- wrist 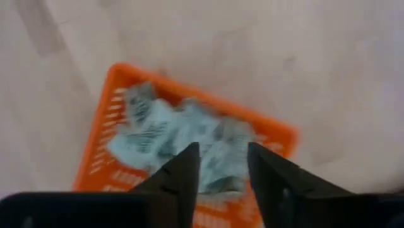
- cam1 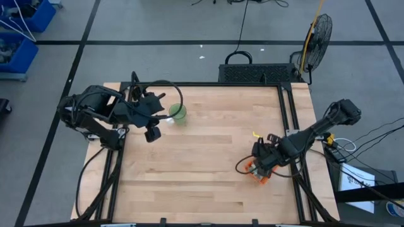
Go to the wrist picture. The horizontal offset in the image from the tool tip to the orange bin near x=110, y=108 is 3.4 in to the left.
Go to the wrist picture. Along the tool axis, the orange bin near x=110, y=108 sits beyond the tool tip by 2.4 in.
